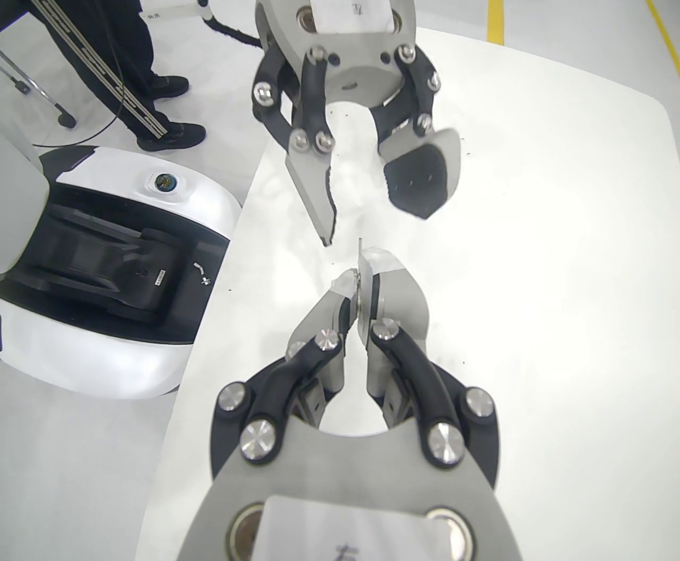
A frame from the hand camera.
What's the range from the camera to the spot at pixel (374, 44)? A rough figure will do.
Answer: 118 millimeters
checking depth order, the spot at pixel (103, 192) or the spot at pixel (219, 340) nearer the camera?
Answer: The spot at pixel (219, 340)
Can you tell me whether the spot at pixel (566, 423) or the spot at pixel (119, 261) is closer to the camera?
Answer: The spot at pixel (566, 423)
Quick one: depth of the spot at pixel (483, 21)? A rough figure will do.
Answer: 1506 millimeters
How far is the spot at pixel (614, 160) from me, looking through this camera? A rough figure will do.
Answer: 321 millimeters
